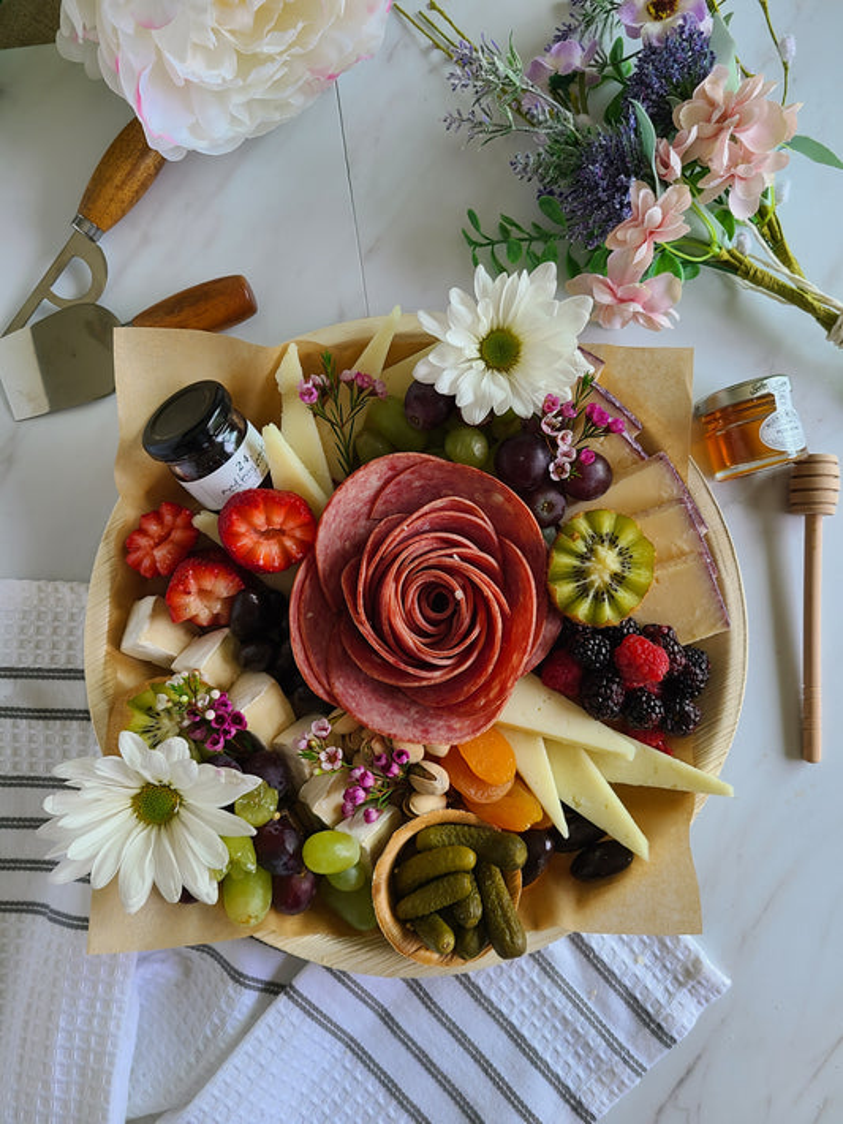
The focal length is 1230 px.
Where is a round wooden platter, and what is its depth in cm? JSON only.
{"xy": [318, 919], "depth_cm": 54.9}
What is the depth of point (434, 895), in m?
0.52
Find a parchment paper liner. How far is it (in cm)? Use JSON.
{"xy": [119, 672], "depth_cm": 54.7}
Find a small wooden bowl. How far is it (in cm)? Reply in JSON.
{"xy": [386, 895], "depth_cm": 53.0}
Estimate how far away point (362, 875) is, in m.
0.54
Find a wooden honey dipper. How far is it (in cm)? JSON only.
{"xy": [812, 506], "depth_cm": 59.3}
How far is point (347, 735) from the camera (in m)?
0.54
